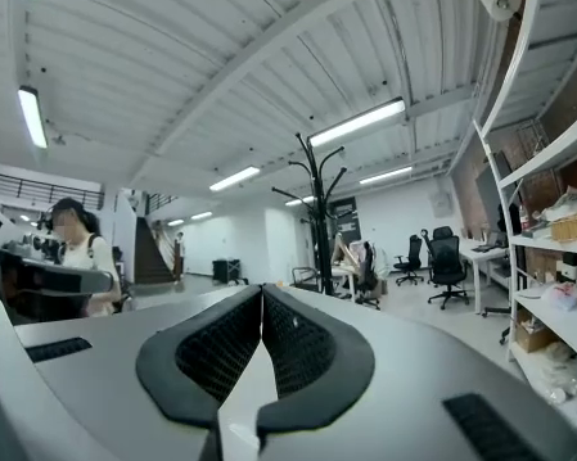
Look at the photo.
Give me the depth of the rack near 321,209. Answer in meters. Roughly is fine. Digits only.
0.8
Say the depth of pixel 328,130. Answer in meters. Roughly is fine. Digits only.
2.1
What's the range from the camera to pixel 316,288 in meters? Roughly is fine. Digits only.
3.6
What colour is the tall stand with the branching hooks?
The tall stand is black.
How long would a straight line from the rack near 321,209 to pixel 402,258 be in meters? Roughly is fine. Digits only.
5.7
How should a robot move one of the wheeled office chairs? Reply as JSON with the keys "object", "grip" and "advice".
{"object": "office chair", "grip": "top or side of the backrest", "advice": "Push it slowly so it rolls on its wheels, and keep clear of the desks and people nearby."}
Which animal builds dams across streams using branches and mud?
The beaver
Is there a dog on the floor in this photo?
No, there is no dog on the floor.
